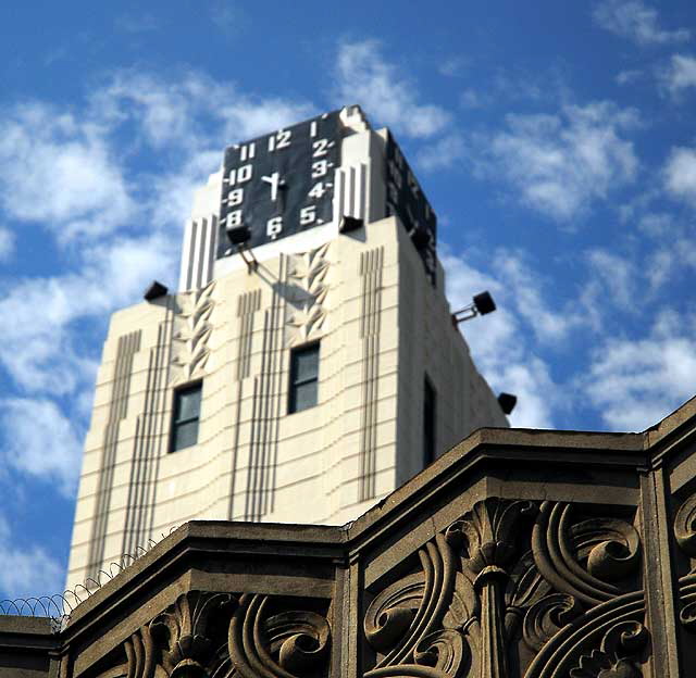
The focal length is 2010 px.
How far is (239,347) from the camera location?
63656 mm

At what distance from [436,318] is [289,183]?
7748 millimetres

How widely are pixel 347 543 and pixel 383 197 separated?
53.0 m

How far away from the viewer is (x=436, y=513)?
1438 centimetres

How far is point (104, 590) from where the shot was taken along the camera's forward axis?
15.0 meters

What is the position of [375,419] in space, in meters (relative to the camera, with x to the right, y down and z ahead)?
(0.81, 2.37, 58.66)

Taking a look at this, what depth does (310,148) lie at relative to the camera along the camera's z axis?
69.4m

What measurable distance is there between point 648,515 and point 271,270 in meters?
51.7

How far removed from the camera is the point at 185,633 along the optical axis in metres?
14.3

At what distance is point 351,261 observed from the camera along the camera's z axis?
63750mm

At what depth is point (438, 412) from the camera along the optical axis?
208 ft

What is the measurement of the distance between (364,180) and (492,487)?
5308cm

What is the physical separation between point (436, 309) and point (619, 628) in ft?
171

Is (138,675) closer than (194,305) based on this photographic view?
Yes

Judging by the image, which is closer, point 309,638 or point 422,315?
point 309,638

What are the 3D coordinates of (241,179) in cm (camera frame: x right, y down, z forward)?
(-374, -561, 7069)

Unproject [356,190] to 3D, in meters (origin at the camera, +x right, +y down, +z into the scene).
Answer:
(0.27, -4.92, 66.56)

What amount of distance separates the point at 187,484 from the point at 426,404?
789 centimetres

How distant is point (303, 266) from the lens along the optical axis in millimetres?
64875

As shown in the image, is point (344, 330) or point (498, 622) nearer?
point (498, 622)

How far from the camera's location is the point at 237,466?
200ft
